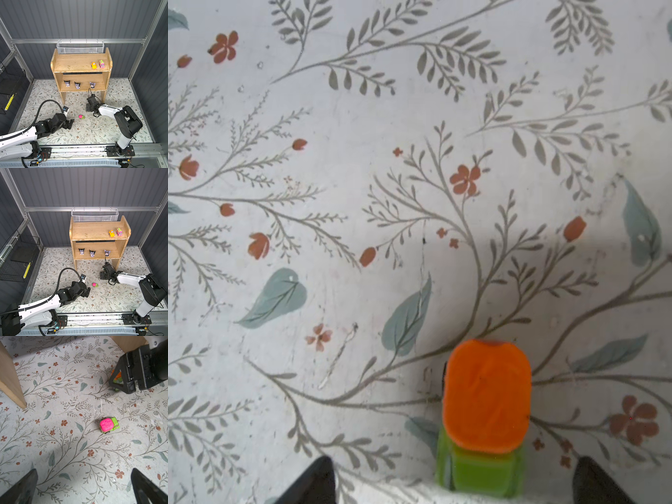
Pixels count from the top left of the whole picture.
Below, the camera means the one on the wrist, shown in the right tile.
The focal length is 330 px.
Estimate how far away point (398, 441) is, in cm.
12.9
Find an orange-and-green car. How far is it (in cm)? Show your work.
Pixel: (485, 412)
Edges: (442, 414), (529, 422)
Apparent size = √((529 − 442)² + (422 − 414)²) = 87 px
Actual size ≈ 2.4 cm
Distance from the camera = focal length × actual size / apparent size = 330 × 2.4 / 87 = 9.1 cm
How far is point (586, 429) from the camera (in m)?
0.119
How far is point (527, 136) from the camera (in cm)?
13.6
